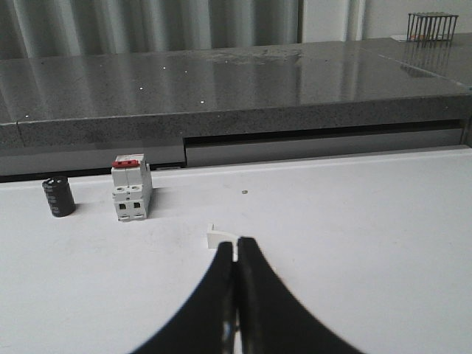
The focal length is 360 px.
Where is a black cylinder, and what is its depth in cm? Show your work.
Pixel: (56, 187)
Endpoints: (53, 177), (66, 215)
Span in pixels = sqrt((66 - 53)^2 + (215 - 177)^2) = 40 px
Actual span: about 5.3 cm
Depth = focal length * actual span / span in pixels = 360 * 5.3 / 40 = 47.7 cm
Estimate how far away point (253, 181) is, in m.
0.541
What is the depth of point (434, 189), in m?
0.497
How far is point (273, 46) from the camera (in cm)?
103.3
